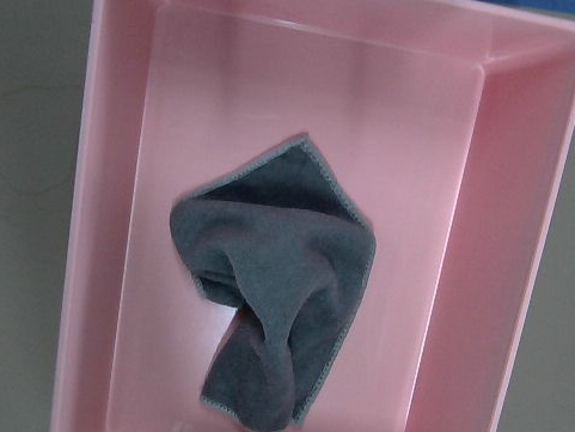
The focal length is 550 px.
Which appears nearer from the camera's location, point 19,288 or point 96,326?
point 96,326

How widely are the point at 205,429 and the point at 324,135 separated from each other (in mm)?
231

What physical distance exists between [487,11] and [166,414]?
13.20 inches

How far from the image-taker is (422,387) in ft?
1.34

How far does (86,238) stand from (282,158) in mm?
143

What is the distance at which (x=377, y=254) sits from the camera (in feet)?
1.30

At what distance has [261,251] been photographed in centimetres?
34.0

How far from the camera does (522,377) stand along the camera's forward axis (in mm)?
425

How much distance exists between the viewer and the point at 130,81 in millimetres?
324

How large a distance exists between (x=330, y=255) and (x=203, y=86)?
139mm

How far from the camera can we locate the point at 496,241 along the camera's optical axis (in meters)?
0.34

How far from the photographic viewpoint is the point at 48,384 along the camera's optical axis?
39.4cm

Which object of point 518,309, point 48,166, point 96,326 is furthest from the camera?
point 48,166

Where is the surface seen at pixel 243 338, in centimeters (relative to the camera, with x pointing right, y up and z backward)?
(-2.9, -8.1, -36.4)

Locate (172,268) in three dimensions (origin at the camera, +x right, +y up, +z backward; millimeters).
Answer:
(-80, -37, -385)

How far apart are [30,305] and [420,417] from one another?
11.42 inches

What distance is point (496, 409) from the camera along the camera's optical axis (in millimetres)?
318

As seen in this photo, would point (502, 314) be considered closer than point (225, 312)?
Yes

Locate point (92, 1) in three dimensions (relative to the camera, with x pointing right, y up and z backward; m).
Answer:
(-0.123, 0.135, -0.353)

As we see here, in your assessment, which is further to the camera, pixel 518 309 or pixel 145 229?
pixel 145 229

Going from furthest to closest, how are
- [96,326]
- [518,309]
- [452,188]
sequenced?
[452,188], [96,326], [518,309]

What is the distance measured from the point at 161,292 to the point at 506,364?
0.23 meters

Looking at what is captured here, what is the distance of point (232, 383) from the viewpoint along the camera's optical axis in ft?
1.25
